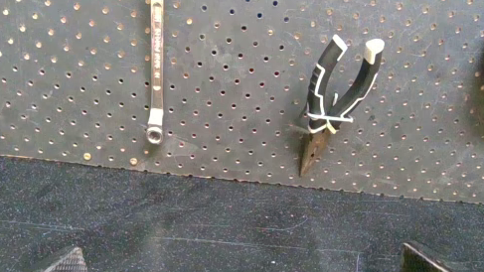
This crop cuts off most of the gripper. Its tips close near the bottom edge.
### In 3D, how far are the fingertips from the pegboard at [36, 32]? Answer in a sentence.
I estimate 316 mm.

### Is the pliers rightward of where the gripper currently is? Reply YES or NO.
YES

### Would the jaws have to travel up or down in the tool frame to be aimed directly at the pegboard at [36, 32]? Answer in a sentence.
Move up.

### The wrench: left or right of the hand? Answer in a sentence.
I'd say left.

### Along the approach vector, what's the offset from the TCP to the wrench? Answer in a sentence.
That'd be 243 mm.

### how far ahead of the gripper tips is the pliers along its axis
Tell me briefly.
224 mm.

